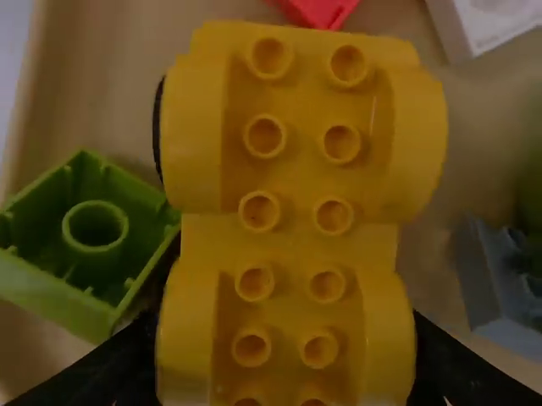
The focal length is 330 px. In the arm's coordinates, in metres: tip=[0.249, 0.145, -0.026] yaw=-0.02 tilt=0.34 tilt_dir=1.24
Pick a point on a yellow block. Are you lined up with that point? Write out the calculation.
Yellow block: pixel (295, 182)
Going straight down, the gripper lands at: (279, 326)
Offset right in the picture ≈ 0.001 m
Offset up in the picture ≈ 0.042 m
Picture right, in the arm's axes = (cos(yaw), sin(yaw)) = (cos(-0.02), sin(-0.02)) = (1.000, -0.020)
Picture up, in the arm's axes = (-sin(yaw), cos(yaw)) = (0.020, 1.000)
Move = offset right × picture right + offset up × picture up = 0.001 × (1.000, -0.020) + 0.042 × (0.020, 1.000) = (0.002, 0.042) m
New position = tip + move = (0.249, 0.145) + (0.002, 0.042) = (0.251, 0.187) m
Distance to move = √(0.002² + 0.042²) = 0.042 m
Lined up (within 0.02 m)? 0.042 ≥ 0.02, so no
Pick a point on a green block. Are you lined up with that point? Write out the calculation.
Green block: pixel (52, 296)
Going straight down, the gripper lands at: (279, 326)
Offset right in the picture ≈ -0.052 m
Offset up in the picture ≈ 0.017 m
Picture right, in the arm's axes = (cos(yaw), sin(yaw)) = (cos(-0.02), sin(-0.02)) = (1.000, -0.020)
Picture up, in the arm's axes = (-sin(yaw), cos(yaw)) = (0.020, 1.000)
Move = offset right × picture right + offset up × picture up = -0.052 × (1.000, -0.020) + 0.017 × (0.020, 1.000) = (-0.052, 0.018) m
New position = tip + move = (0.249, 0.145) + (-0.052, 0.018) = (0.197, 0.163) m
Distance to move = √((-0.052)² + 0.018²) = 0.055 m
Lined up (within 0.02 m)? 0.055 ≥ 0.02, so no
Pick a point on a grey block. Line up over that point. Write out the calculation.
Grey block: pixel (495, 287)
Going straight down, the gripper lands at: (279, 326)
Offset right in the picture ≈ 0.052 m
Offset up in the picture ≈ 0.016 m
Picture right, in the arm's axes = (cos(yaw), sin(yaw)) = (cos(-0.02), sin(-0.02)) = (1.000, -0.020)
Picture up, in the arm's axes = (-sin(yaw), cos(yaw)) = (0.020, 1.000)
Move = offset right × picture right + offset up × picture up = 0.052 × (1.000, -0.020) + 0.016 × (0.020, 1.000) = (0.052, 0.015) m
New position = tip + move = (0.249, 0.145) + (0.052, 0.015) = (0.301, 0.160) m
Distance to move = √(0.052² + 0.015²) = 0.054 m
Already lined up (within 0.02 m)? 0.054 ≥ 0.02, so no
